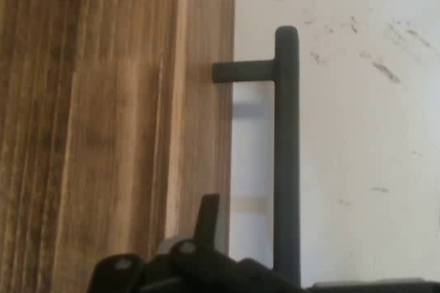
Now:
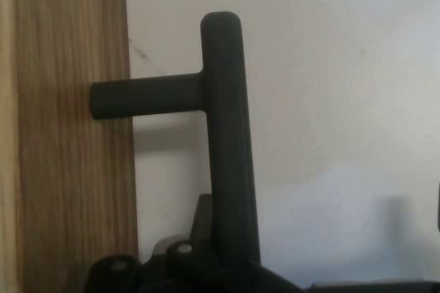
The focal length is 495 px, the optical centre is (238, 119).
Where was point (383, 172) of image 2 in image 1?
out of view
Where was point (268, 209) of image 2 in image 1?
out of view
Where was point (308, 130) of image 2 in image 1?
out of view
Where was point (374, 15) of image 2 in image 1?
out of view
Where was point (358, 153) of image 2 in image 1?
out of view
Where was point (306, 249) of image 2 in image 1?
out of view
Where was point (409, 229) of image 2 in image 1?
out of view
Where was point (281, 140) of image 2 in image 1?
out of view
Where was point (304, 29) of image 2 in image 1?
out of view
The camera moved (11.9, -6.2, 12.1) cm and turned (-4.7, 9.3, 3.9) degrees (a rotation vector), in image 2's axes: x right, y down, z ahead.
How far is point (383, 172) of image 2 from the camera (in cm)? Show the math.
Match in image 1: out of view, so can't triangulate
Depth ≈ 23.0 cm
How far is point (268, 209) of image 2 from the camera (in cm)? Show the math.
Match in image 1: out of view, so can't triangulate
Depth ≈ 23.2 cm
